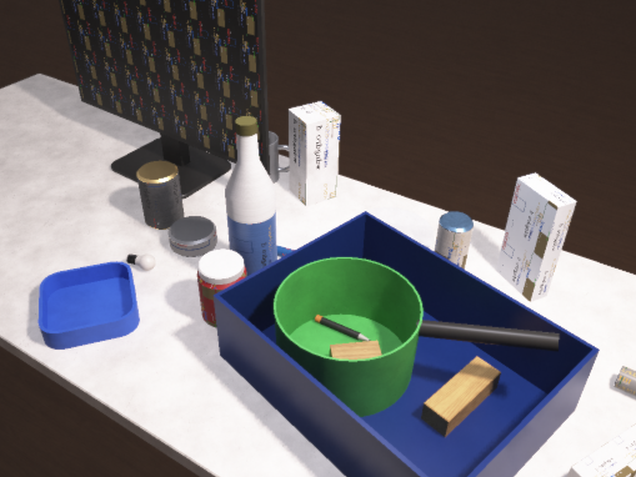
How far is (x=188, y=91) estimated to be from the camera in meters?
1.182

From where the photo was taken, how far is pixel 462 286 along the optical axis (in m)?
0.917

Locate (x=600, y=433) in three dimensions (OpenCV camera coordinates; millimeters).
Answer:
(368, 255, 836)

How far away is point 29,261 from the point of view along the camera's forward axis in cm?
109.1

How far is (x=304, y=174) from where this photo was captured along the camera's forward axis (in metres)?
1.198

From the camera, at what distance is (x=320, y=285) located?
948 mm

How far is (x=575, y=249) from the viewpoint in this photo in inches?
84.12

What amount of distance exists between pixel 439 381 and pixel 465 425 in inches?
2.98

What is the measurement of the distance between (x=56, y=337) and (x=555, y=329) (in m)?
0.695

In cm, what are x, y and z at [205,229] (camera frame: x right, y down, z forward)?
(-20.0, -1.7, 111.6)

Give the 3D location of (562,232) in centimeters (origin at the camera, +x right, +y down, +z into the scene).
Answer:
(36.9, -0.9, 95.8)

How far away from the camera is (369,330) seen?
3.169 feet

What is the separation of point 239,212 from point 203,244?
19.3 cm

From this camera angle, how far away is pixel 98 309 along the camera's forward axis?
997 millimetres

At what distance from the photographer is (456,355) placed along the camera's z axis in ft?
3.067

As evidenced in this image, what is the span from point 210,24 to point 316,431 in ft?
2.254

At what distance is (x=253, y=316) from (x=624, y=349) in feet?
1.824
